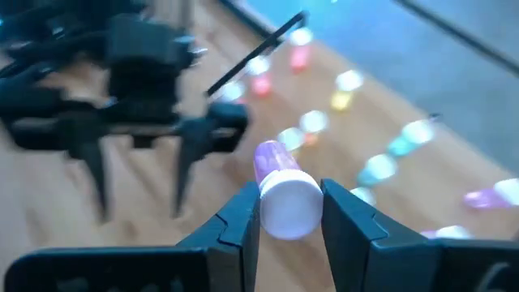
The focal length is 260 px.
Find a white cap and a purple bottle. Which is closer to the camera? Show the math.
White cap: pixel (349, 81), depth ≈ 32.6 cm
Purple bottle: pixel (290, 209), depth ≈ 10.0 cm
Compare the depths: 10.0 < 32.6
Closer: purple bottle
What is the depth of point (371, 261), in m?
0.059
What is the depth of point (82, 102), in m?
0.229
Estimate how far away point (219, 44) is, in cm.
61.8
